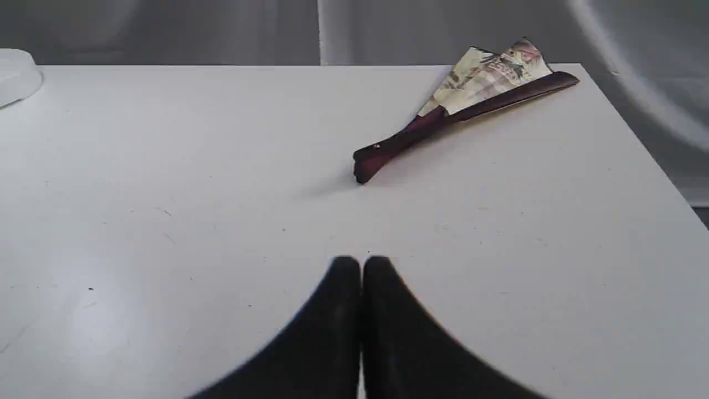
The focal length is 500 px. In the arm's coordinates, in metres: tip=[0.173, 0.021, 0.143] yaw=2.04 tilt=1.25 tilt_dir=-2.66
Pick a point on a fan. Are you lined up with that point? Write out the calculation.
Fan: at (471, 106)
Going straight down, the gripper lands: below the picture
Error right in the picture: about 0.114 m
Error up in the picture: about 0.391 m
Picture right, in the arm's axes = (cos(yaw), sin(yaw)) = (cos(2.04), sin(2.04)) = (-0.452, 0.892)
Picture up, in the arm's axes = (-sin(yaw), cos(yaw)) = (-0.892, -0.452)
Move = error right * picture right + error up * picture up = 0.114 * (-0.452, 0.892) + 0.391 * (-0.892, -0.452) = (-0.400, -0.075) m
Target = tip + move = (0.173, 0.021) + (-0.400, -0.075) = (-0.227, -0.054) m
Length of the move = sqrt((-0.400)^2 + (-0.075)^2) = 0.407 m
Lined up (within 0.02 m)? 0.407 >= 0.02, so no
